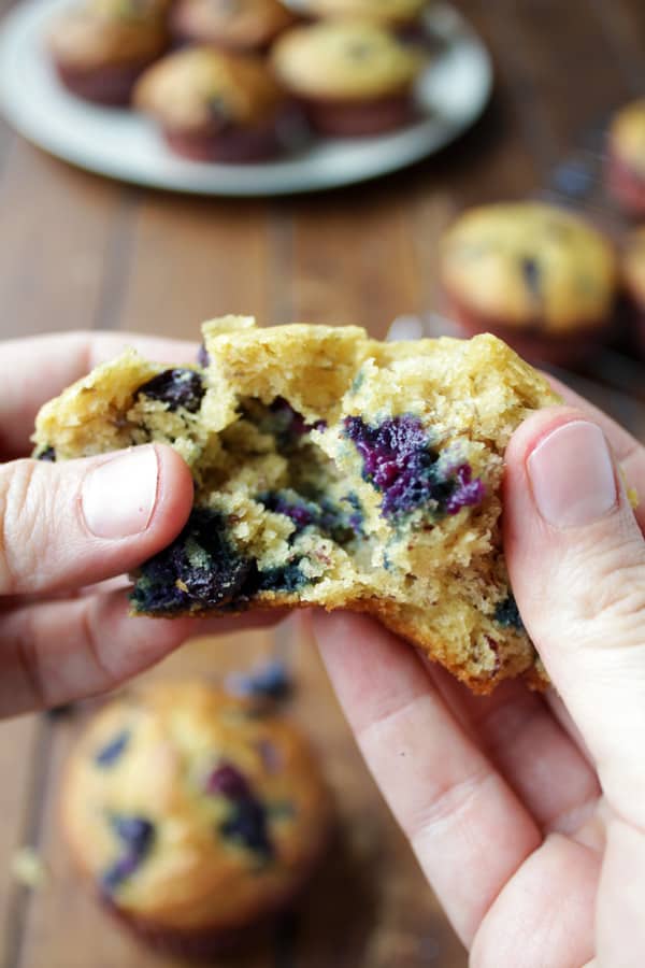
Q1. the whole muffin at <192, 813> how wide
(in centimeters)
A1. 5.7 cm

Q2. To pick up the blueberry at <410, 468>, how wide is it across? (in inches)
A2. 0.5 in

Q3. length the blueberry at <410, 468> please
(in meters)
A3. 0.022 m

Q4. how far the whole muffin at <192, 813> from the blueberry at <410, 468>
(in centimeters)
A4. 12.0 cm

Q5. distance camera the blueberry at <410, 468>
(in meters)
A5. 0.209 m

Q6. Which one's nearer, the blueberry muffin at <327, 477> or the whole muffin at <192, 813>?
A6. the blueberry muffin

